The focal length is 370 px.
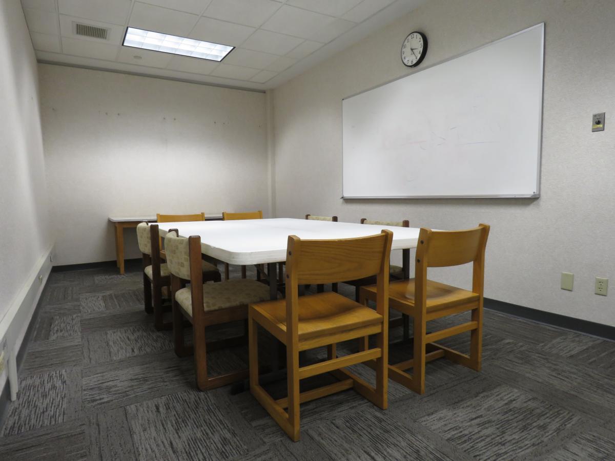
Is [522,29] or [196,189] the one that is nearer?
[522,29]

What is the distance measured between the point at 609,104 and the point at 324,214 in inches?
122

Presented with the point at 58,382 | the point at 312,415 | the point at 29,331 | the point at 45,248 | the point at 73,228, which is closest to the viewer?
the point at 312,415

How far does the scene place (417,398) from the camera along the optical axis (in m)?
1.62

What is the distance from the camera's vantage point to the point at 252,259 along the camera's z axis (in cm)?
134

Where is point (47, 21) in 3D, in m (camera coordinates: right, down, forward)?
(-2.40, -1.93, 3.41)

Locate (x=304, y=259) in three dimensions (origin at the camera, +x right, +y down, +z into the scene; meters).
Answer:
(-0.01, 0.10, 1.28)

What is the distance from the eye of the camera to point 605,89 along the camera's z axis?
217cm

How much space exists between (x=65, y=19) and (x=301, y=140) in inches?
112

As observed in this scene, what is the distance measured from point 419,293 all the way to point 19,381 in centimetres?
197

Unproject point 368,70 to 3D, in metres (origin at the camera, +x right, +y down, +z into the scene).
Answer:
(0.64, -1.68, 3.87)

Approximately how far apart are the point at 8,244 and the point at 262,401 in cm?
161

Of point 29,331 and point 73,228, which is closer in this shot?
point 29,331

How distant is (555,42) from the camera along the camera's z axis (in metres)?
2.37

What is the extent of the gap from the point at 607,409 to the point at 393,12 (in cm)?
330

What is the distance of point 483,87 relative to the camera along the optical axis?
9.20 ft

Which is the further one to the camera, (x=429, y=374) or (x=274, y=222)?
(x=274, y=222)

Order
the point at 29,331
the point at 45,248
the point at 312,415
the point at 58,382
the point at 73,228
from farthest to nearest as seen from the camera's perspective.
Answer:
the point at 73,228 → the point at 45,248 → the point at 29,331 → the point at 58,382 → the point at 312,415

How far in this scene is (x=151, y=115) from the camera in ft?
16.4

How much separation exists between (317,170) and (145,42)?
2.42m

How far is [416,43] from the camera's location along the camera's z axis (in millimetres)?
3271

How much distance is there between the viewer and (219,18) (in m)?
3.41

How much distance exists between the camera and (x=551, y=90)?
2.40 meters
